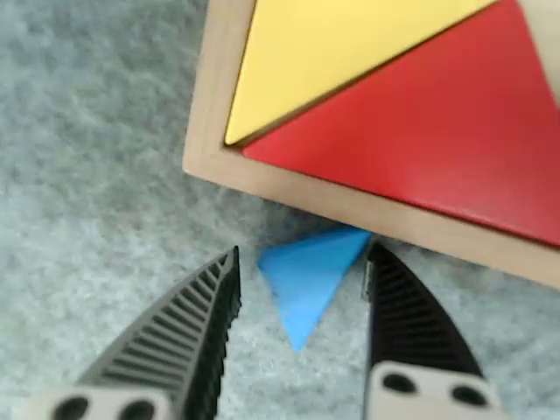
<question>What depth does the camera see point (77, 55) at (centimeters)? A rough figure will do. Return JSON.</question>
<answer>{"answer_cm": 12}</answer>
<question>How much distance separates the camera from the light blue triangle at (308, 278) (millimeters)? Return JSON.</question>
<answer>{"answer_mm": 119}</answer>
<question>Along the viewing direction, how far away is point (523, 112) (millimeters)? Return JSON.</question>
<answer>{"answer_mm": 94}</answer>
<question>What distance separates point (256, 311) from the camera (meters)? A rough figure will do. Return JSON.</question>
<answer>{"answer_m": 0.14}</answer>
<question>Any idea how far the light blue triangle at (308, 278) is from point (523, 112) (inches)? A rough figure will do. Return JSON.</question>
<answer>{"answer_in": 3}</answer>
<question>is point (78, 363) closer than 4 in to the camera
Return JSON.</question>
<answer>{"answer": false}</answer>
